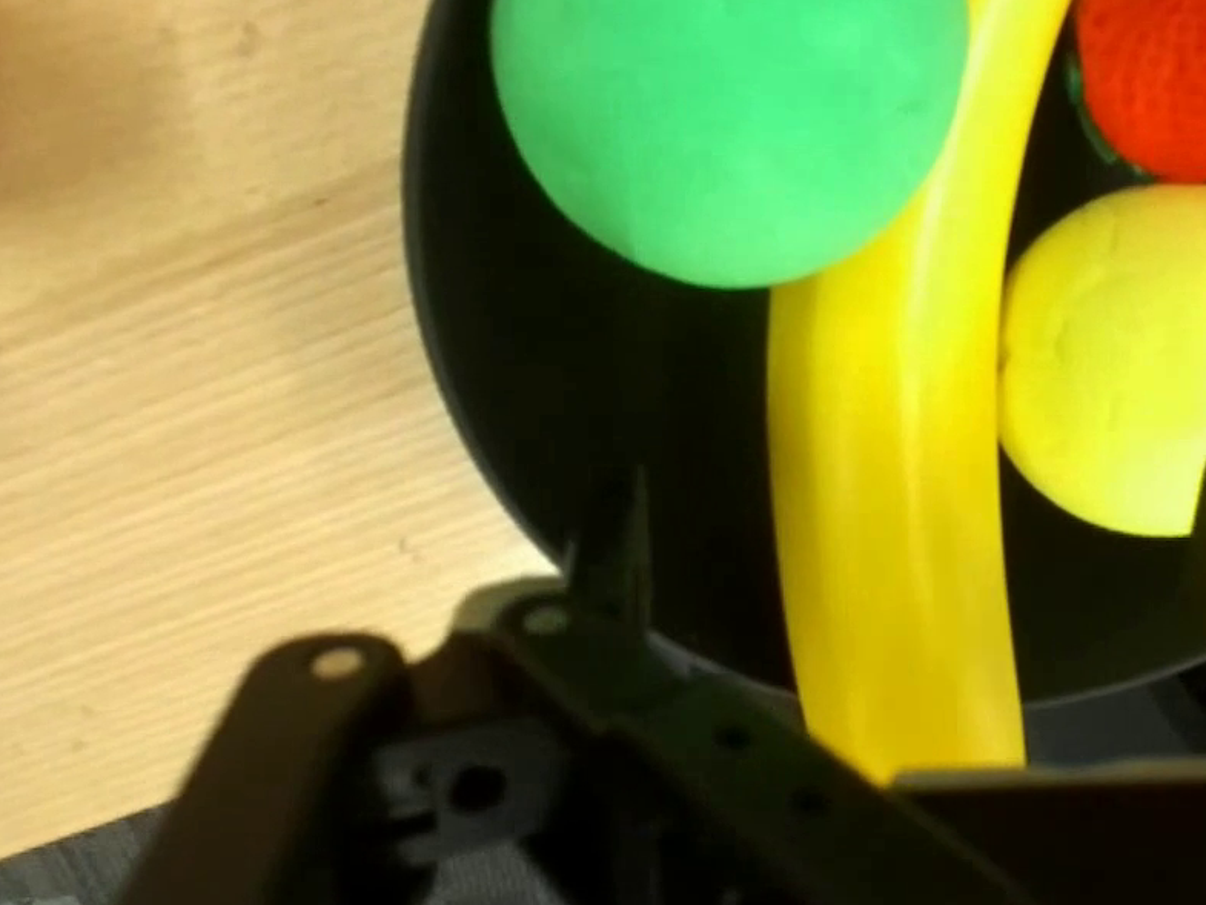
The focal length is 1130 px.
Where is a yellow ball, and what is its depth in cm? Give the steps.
Location: (1180, 332)
Edges: (1176, 186), (1176, 535)
Size in the image = 535 − 186 = 349 px
True size ≈ 5.6 cm
Distance from the camera = focal length × true size / size in the image = 1130 × 5.6 / 349 = 18.1 cm
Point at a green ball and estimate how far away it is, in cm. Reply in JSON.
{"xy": [730, 56], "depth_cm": 12.4}
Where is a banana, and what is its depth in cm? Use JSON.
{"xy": [887, 324], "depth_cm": 16.5}
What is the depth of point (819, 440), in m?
0.171
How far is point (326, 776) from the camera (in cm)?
9.1
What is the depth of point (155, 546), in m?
0.242
